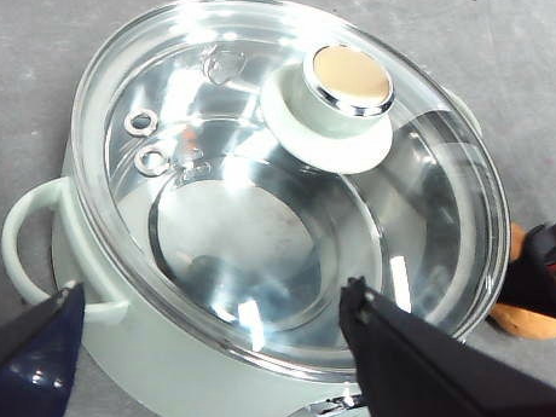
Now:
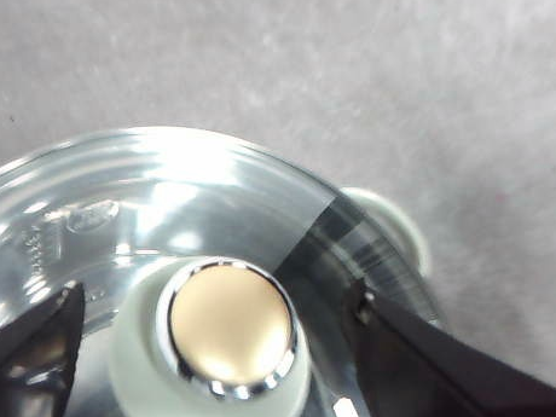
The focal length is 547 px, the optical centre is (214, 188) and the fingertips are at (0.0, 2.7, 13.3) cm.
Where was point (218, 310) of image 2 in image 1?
[345, 68]
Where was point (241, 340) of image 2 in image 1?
[360, 86]
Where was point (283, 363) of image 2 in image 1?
[387, 102]
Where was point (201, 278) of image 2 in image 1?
[333, 50]
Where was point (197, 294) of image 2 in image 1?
[331, 57]
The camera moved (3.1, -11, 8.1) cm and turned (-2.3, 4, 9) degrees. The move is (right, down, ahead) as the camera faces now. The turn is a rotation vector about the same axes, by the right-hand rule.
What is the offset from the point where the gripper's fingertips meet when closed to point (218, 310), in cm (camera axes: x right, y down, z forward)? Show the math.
In image 1: (345, 68)
Lens distortion: small
With the camera's turn undone = (345, 68) rotated by (2.3, -4, -9) degrees = (285, 30)
Parallax in y = 30 - 310 = -280 px
Pixels from centre = 30 - 188 = -158 px
Depth = (focal length * move down - pixels from centre * move ahead) / parallax = (547 * (-11) - (-158) * 8.1) / (-280) = (-6017 - (-1279.8)) / (-280) = -4737.2 / (-280) = 16.9 cm
Right of the camera = (x - centre x) * depth / focal length = (218 - 214) * 16.9 / 547 = 0.1 cm
Down from the camera = (y - centre y) * depth / focal length = (310 - 188) * 16.9 / 547 = 3.8 cm
From the fingertips = (right, down, depth) - fingertips = (0.1, 3.8, 16.9) - (0.0, 2.7, 13.3) = (0.1, 1.1, 3.6) cm
Between the fingers? no
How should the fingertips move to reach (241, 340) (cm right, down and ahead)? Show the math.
In image 1: (360, 86)
Lens distortion: small
With the camera's turn undone = (360, 86) rotated by (2.3, -4, -9) degrees = (302, 46)
Parallax in y = 46 - 340 = -294 px
Pixels from centre = 46 - 188 = -142 px
Depth = (focal length * move down - pixels from centre * move ahead) / parallax = (547 * (-11) - (-142) * 8.1) / (-294) = (-6017 - (-1150.2)) / (-294) = -4866.8 / (-294) = 16.6 cm
Right of the camera = (x - centre x) * depth / focal length = (241 - 214) * 16.6 / 547 = 0.8 cm
Down from the camera = (y - centre y) * depth / focal length = (340 - 188) * 16.6 / 547 = 4.6 cm
From the fingertips = (right, down, depth) - fingertips = (0.8, 4.6, 16.6) - (0.0, 2.7, 13.3) = (0.8, 1.9, 3.3) cm
Between the fingers? no
